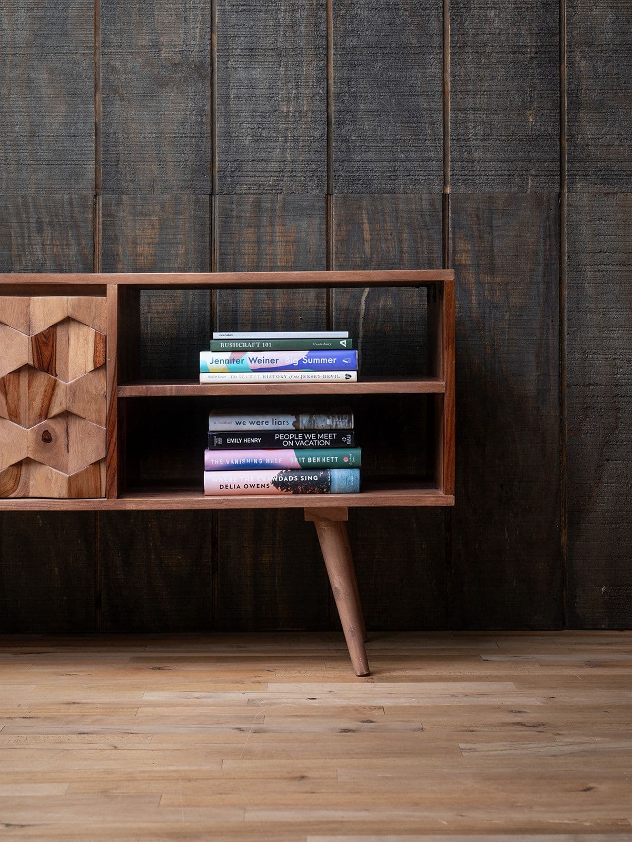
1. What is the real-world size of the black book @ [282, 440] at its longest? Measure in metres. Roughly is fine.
0.2 m
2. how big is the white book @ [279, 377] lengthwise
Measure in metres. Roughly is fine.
0.2 m
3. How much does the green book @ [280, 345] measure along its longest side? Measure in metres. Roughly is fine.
0.2 m
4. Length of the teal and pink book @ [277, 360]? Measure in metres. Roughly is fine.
0.2 m
